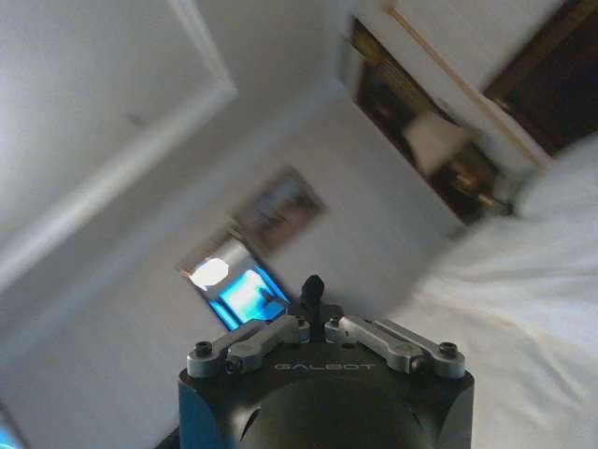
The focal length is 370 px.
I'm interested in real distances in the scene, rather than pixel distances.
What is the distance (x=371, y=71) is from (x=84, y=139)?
2342mm

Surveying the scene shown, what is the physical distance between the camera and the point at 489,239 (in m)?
1.313

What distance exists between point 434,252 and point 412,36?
2027 millimetres

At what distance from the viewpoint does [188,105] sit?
2.711 metres

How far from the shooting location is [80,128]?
7.234 feet

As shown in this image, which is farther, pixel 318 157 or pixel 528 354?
pixel 318 157

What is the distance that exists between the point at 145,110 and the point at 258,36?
93.5 centimetres

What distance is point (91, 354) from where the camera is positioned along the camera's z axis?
3.629 metres

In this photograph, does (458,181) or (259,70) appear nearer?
(458,181)

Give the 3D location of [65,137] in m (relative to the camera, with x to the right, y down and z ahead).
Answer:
(-1.374, -0.549, 2.180)

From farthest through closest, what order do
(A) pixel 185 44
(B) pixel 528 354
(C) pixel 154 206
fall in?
(C) pixel 154 206
(A) pixel 185 44
(B) pixel 528 354

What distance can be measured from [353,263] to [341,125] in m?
1.405

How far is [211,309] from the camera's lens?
11.836 feet

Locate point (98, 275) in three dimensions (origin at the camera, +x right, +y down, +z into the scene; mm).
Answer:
(-1956, 474, 3636)

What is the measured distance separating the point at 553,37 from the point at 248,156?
8.989ft

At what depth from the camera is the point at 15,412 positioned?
11.818 ft

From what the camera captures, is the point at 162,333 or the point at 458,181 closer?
the point at 458,181

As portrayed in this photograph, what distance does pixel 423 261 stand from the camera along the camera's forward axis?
3545 millimetres

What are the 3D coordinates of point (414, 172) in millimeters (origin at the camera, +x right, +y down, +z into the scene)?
(1201, -554, 3636)

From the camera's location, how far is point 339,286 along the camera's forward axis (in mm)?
3572

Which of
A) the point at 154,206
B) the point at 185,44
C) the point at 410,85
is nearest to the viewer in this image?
the point at 185,44

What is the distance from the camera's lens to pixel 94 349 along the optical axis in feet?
11.922

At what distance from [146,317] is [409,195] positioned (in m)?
2.892
